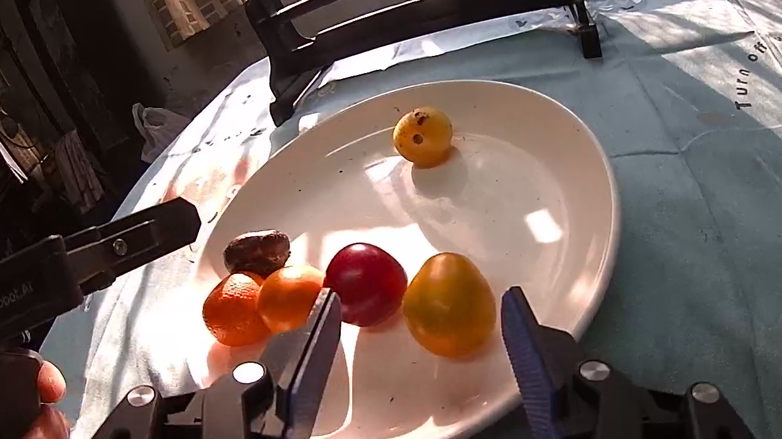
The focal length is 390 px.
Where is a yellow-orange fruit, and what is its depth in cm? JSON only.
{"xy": [447, 303], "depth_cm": 13.4}
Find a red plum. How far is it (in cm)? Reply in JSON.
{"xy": [367, 282], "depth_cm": 16.4}
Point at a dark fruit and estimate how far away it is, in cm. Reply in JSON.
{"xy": [255, 253], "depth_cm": 20.6}
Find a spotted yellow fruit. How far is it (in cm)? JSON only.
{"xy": [421, 137], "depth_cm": 24.5}
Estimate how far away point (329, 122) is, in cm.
30.1
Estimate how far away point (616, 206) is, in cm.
14.9
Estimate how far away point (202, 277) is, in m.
0.23
